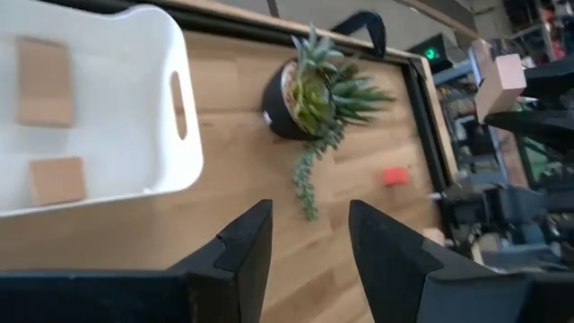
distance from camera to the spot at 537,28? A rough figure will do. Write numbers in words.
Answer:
Four hundred fifty centimetres.
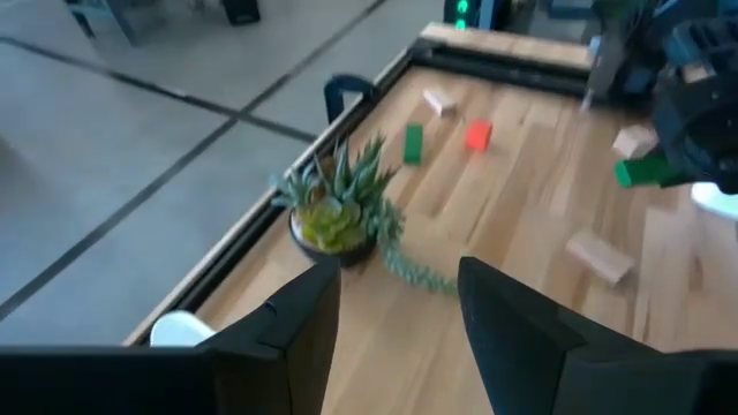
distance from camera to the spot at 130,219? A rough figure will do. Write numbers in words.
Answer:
One hundred seventy-nine centimetres.
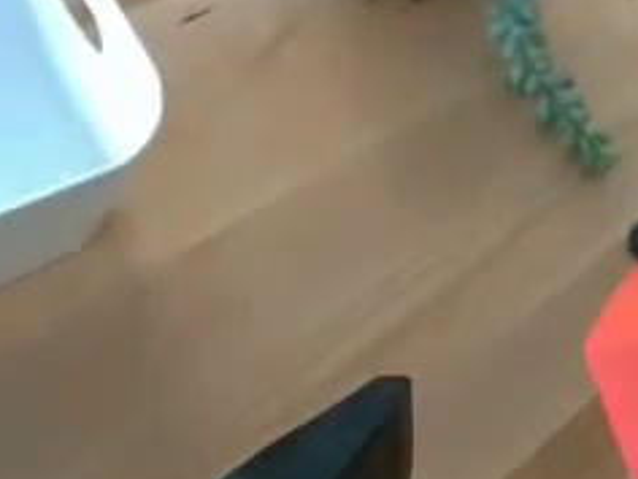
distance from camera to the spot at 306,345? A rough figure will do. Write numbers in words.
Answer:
Thirty-two centimetres.
